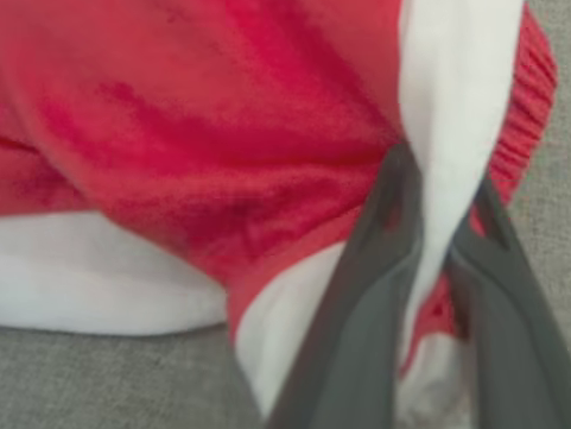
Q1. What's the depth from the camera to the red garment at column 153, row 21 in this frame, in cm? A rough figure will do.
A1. 12 centimeters

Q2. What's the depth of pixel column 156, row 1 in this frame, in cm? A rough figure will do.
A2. 12 centimeters

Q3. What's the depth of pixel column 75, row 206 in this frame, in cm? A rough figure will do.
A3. 14 centimeters

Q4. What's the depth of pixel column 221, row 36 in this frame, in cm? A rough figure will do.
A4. 11 centimeters

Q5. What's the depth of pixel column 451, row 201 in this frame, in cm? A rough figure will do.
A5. 8 centimeters

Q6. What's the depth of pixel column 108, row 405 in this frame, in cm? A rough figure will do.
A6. 13 centimeters

